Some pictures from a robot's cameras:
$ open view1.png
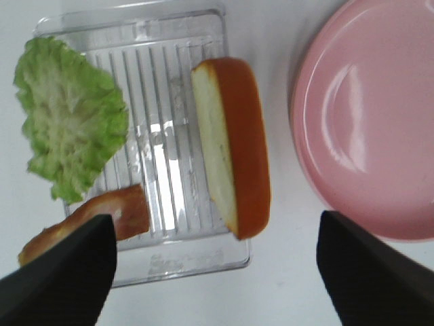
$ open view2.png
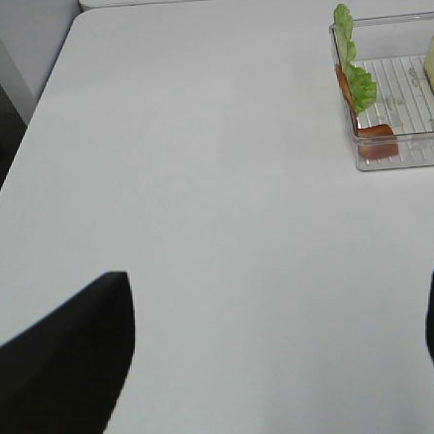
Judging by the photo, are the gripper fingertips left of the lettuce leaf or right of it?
Left
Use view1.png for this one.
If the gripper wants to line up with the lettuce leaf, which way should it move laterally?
Left
